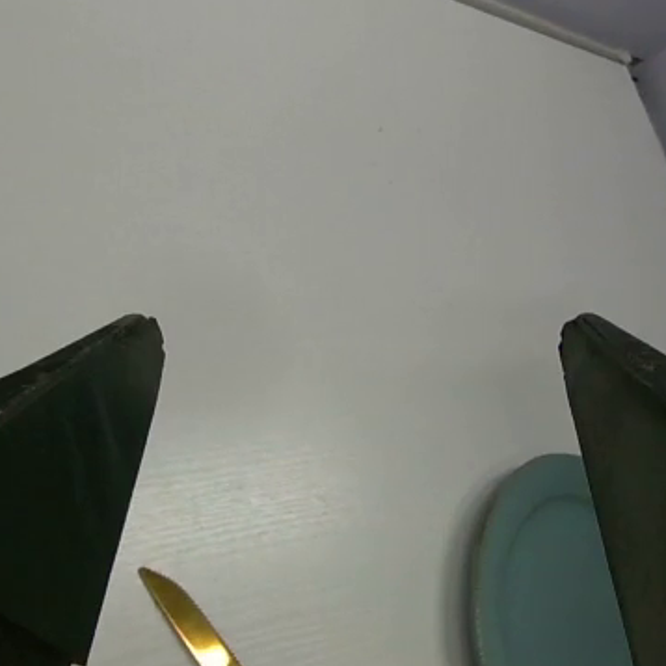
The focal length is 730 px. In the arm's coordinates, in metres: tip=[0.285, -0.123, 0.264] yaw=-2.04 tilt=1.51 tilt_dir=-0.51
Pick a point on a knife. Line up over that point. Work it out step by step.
Knife: pixel (209, 650)
Going straight down, the gripper lands at: (57, 552)
Offset right in the picture ~ 0.078 m
Offset up in the picture ~ -0.033 m
Picture right, in the arm's axes = (cos(yaw), sin(yaw)) = (cos(-2.04), sin(-2.04)) = (-0.452, -0.892)
Picture up, in the arm's axes = (-sin(yaw), cos(yaw)) = (0.892, -0.452)
Move = offset right * picture right + offset up * picture up = 0.078 * (-0.452, -0.892) + (-0.033) * (0.892, -0.452) = (-0.065, -0.055) m
New position = tip + move = (0.285, -0.123) + (-0.065, -0.055) = (0.220, -0.178) m
Distance to move = sqrt((-0.065)**2 + (-0.055)**2) = 0.085 m
Lined up to begin with (within 0.02 m)? 0.085 >= 0.02, so no
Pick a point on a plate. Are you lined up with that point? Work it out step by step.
Plate: pixel (547, 626)
Going straight down, the gripper lands at: (57, 552)
Offset right in the picture ~ 0.299 m
Offset up in the picture ~ -0.009 m
Picture right, in the arm's axes = (cos(yaw), sin(yaw)) = (cos(-2.04), sin(-2.04)) = (-0.452, -0.892)
Picture up, in the arm's axes = (-sin(yaw), cos(yaw)) = (0.892, -0.452)
Move = offset right * picture right + offset up * picture up = 0.299 * (-0.452, -0.892) + (-0.009) * (0.892, -0.452) = (-0.143, -0.263) m
New position = tip + move = (0.285, -0.123) + (-0.143, -0.263) = (0.142, -0.386) m
Distance to move = sqrt((-0.143)**2 + (-0.263)**2) = 0.299 m
Lined up (within 0.02 m)? 0.299 >= 0.02, so no
